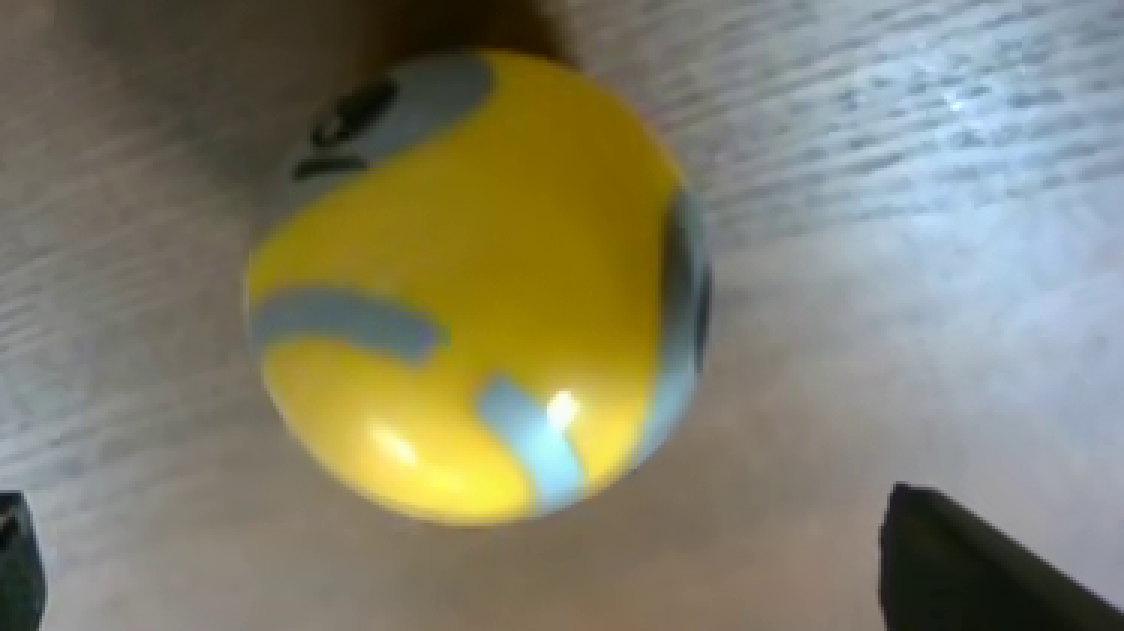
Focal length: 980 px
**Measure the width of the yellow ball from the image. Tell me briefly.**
2.0 inches or so.

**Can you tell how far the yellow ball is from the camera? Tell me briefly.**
Around 3.9 inches.

